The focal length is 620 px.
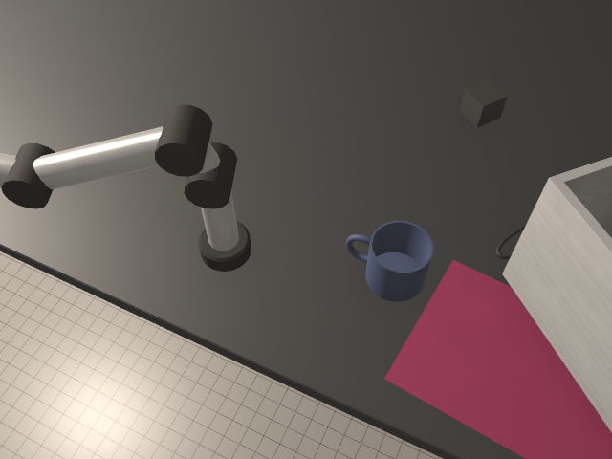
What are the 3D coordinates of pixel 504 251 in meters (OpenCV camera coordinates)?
(0.301, 0.034, 0.953)

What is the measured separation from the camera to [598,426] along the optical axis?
0.80 meters

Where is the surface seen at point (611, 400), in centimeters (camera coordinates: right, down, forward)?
(37.3, 20.9, 77.3)

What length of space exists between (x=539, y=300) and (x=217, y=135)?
0.60 m

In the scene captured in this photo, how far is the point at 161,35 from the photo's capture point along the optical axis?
4.172 ft

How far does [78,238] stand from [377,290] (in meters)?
0.48

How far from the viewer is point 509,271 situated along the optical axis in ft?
2.98

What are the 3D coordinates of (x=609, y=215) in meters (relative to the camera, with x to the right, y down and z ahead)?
(0.421, -0.019, 0.878)

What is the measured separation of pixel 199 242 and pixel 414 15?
712 mm

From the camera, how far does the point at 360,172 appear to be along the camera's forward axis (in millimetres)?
1048

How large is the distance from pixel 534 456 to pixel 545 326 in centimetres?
17.7

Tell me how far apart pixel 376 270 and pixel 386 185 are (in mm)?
215

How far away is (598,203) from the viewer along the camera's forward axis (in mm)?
831

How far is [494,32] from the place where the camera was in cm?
126.2

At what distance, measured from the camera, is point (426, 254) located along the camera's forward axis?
2.937ft

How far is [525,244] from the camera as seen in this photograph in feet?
2.77

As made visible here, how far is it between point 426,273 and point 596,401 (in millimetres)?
265

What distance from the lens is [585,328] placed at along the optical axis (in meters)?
0.78
